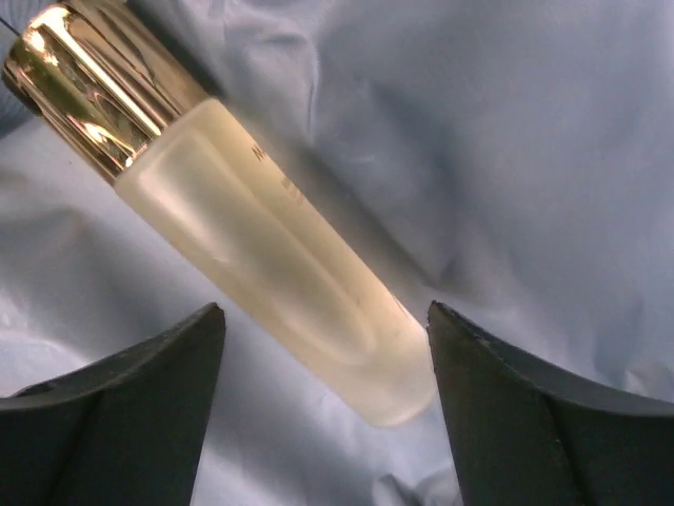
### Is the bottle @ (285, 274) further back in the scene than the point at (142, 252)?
No.

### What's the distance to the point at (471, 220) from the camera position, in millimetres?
~147mm.

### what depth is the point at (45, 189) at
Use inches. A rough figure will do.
~5in.

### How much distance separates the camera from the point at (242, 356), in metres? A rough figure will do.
~0.17m.

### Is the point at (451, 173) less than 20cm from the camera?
Yes.

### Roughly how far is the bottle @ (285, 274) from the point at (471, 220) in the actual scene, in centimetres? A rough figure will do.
~7cm.

